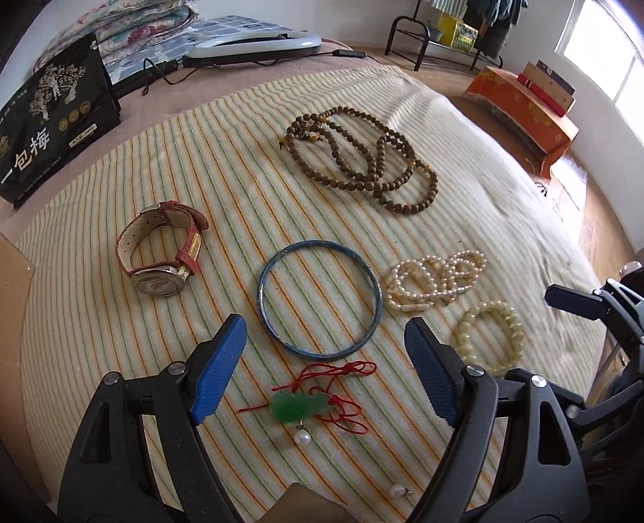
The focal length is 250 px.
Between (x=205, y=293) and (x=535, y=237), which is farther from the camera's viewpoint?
(x=535, y=237)

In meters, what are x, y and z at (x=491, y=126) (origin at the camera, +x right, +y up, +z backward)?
(0.950, 0.715, -1.021)

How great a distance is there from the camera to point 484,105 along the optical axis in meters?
1.10

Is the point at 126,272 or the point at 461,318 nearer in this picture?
the point at 126,272

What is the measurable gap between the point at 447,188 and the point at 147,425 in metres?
0.28

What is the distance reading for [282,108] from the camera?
8.60 inches

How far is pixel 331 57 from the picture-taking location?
336 mm

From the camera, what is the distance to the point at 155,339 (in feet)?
0.36

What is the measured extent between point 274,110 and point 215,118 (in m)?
0.06

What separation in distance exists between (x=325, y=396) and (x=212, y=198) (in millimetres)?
142

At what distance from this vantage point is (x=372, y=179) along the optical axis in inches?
6.80

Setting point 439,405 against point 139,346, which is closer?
point 439,405

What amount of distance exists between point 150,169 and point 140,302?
0.12 meters

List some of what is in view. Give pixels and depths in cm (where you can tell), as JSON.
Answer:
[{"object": "blue bangle", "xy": [378, 294]}, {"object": "striped cloth", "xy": [242, 169], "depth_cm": 17.2}, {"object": "pearl bracelet", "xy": [435, 282]}, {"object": "red-strapped watch", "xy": [159, 284], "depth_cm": 11.4}]

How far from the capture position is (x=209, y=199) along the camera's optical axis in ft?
0.51

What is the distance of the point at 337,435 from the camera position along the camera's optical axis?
10.0 centimetres

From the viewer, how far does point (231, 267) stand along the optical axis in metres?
0.14

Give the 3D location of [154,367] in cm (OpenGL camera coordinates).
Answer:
(-9.2, -6.2, -10.2)
